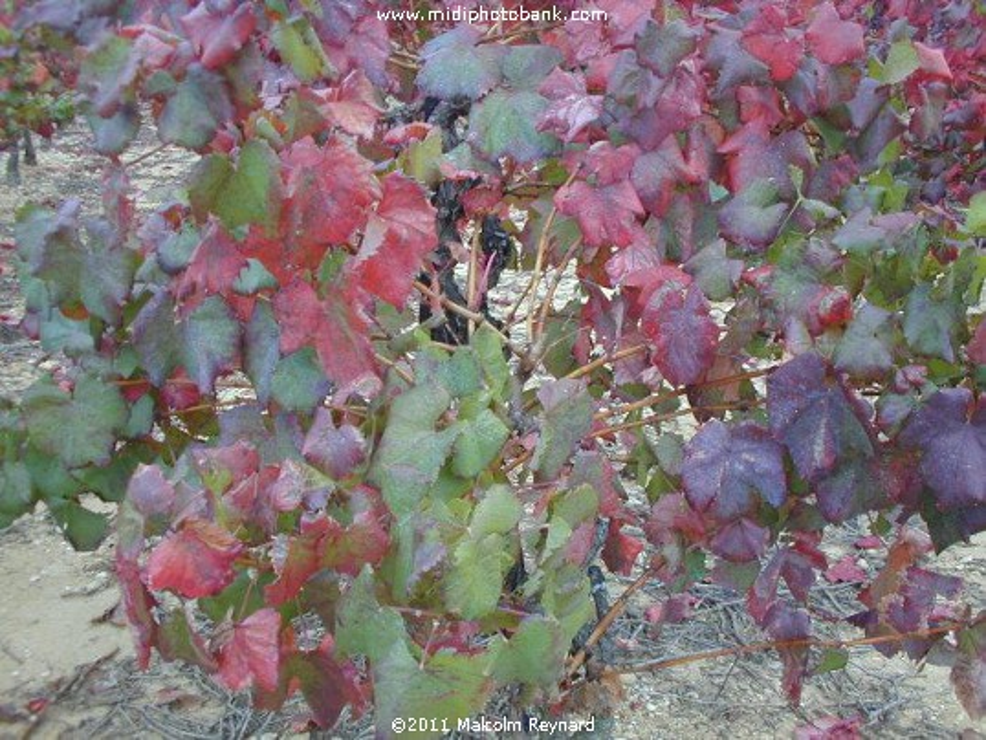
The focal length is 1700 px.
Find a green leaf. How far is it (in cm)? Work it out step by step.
Location: (413, 447)
Edges: (393, 511), (431, 383)
Size in pixels = sqrt((431 - 393)^2 + (511 - 383)^2) = 134 px
Actual size: about 12.6 cm
Depth = focal length * actual size / size in pixels = 1700 * 12.6 / 134 = 159.9 cm
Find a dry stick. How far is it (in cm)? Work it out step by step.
Location: (785, 645)
Edges: (613, 667), (964, 627)
Size in pixels = sqrt((964 - 613)^2 + (667 - 627)^2) = 353 px
Actual size: about 43.6 cm
Depth = focal length * actual size / size in pixels = 1700 * 43.6 / 353 = 210.0 cm
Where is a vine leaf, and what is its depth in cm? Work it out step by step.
Location: (396, 240)
Edges: (382, 297), (409, 178)
Size in pixels = sqrt((409 - 382)^2 + (297 - 178)^2) = 122 px
Actual size: about 11.7 cm
Depth = focal length * actual size / size in pixels = 1700 * 11.7 / 122 = 163.0 cm
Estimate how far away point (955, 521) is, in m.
1.77
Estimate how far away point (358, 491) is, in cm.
158.5
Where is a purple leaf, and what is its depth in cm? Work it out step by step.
Location: (814, 416)
Edges: (787, 363), (838, 462)
Size in pixels = sqrt((838 - 787)^2 + (462 - 363)^2) = 111 px
Actual size: about 11.0 cm
Depth = focal length * actual size / size in pixels = 1700 * 11.0 / 111 = 168.5 cm
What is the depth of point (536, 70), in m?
1.97
